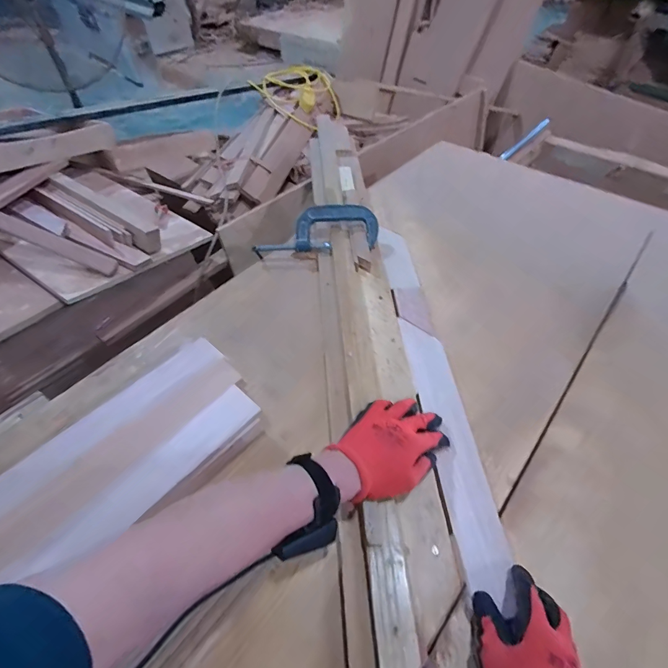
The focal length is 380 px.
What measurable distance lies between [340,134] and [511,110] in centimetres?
162.2

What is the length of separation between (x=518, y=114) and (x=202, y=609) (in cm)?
280.6

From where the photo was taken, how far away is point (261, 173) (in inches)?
52.46

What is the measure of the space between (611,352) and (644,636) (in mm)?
378

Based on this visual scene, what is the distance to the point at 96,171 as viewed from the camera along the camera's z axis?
1.285 meters

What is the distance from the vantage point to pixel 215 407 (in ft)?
1.707

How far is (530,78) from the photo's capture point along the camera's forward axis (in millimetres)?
1976

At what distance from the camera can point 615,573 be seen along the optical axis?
429 mm

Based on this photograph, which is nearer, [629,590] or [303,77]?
[629,590]

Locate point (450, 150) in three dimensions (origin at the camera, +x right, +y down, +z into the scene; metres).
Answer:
(0.345, -0.544, 1.120)

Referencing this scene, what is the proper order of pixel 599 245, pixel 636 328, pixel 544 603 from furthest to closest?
pixel 599 245 → pixel 636 328 → pixel 544 603

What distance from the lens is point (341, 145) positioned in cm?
109.8

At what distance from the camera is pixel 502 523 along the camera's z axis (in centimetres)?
47.6

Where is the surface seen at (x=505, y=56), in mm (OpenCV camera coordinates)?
(976, -1583, 2147)

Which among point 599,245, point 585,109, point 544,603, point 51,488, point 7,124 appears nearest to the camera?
point 544,603

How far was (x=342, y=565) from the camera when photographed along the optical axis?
43.1cm

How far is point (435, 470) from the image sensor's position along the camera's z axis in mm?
500

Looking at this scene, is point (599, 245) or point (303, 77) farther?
point (303, 77)

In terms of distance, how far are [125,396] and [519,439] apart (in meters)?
0.573

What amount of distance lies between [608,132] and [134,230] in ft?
6.286

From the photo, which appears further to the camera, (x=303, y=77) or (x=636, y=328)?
(x=303, y=77)

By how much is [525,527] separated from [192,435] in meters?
0.443

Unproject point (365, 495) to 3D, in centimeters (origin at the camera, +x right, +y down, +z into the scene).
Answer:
(3.5, 17.9, 41.8)
